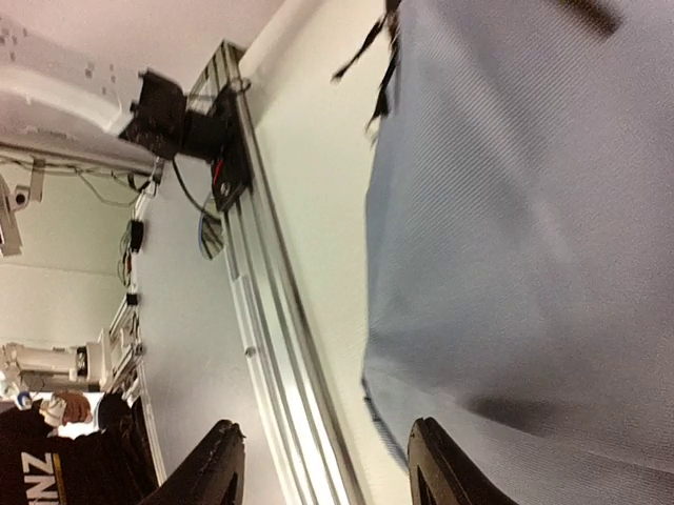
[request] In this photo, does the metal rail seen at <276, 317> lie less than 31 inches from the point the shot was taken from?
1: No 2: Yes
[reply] 2
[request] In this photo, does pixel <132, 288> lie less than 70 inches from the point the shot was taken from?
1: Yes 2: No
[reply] 1
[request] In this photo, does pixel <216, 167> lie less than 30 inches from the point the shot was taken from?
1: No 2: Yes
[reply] 2
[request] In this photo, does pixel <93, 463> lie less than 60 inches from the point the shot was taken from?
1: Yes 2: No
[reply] 1
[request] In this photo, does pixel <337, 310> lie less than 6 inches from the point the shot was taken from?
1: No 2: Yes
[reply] 1
